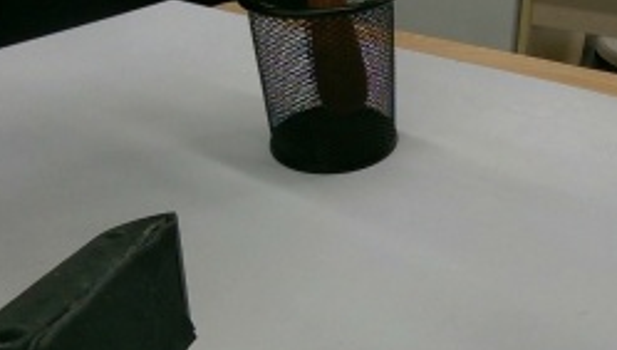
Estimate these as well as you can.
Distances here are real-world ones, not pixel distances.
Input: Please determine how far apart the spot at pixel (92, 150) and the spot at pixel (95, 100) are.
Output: 0.086 meters.
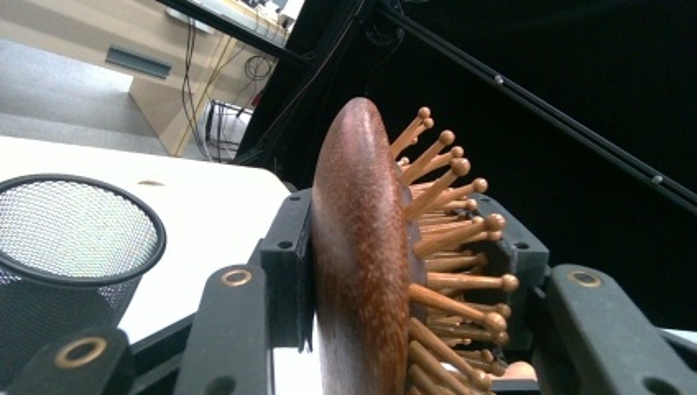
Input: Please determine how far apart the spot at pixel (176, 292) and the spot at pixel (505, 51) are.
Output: 1.163 meters.
